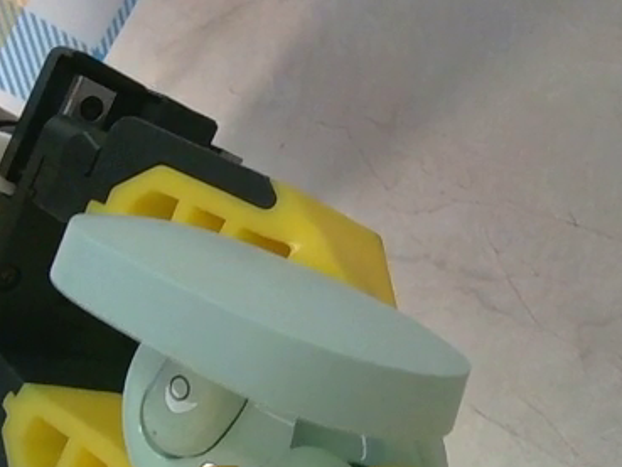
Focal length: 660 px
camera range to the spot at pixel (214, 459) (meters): 0.106
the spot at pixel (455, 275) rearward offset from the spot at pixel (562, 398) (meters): 0.053
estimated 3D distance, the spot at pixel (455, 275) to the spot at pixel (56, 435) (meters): 0.252
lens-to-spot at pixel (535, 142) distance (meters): 0.340
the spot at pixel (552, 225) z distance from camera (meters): 0.320
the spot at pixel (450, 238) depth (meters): 0.354
